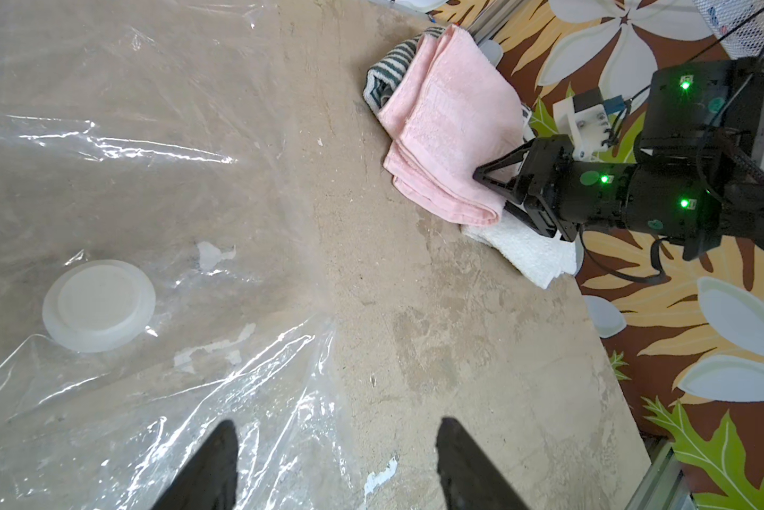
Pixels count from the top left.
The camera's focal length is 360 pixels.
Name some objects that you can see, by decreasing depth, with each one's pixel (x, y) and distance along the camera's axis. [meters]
- striped towel: [383, 77]; 0.408 m
- white plastic lid: [99, 306]; 0.204 m

